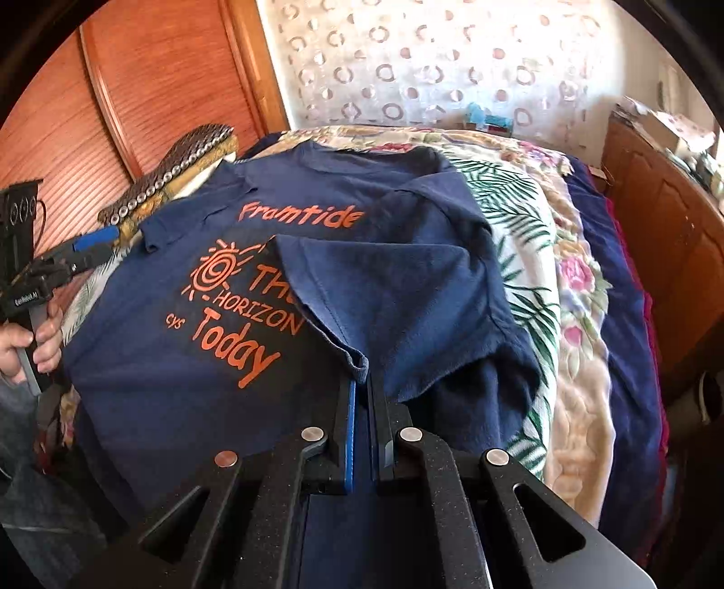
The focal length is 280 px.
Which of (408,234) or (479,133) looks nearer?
(408,234)

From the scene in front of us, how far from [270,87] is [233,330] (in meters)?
2.299

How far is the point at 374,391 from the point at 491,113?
6.628 ft

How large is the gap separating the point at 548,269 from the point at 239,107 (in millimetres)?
1378

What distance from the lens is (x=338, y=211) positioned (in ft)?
0.894

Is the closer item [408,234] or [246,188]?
[408,234]

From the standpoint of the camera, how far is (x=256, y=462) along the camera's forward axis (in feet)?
0.229

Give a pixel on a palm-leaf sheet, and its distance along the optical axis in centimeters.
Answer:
(512, 218), 23.4 centimeters

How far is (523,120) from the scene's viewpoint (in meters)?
1.272

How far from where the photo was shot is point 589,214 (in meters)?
0.620

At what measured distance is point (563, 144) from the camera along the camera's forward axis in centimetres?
123.9

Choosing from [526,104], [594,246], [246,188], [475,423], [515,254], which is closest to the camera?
[475,423]

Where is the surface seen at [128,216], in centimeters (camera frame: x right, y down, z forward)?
(-38.1, -15.6, 32.6)

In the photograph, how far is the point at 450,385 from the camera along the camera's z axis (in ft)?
0.480

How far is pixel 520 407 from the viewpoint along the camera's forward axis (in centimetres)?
13.5

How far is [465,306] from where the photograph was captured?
16.2 cm

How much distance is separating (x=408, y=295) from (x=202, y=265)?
0.715 feet

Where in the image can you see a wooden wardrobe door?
(159, 91)

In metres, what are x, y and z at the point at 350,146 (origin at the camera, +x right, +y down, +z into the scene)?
(-0.038, -0.725, 1.083)
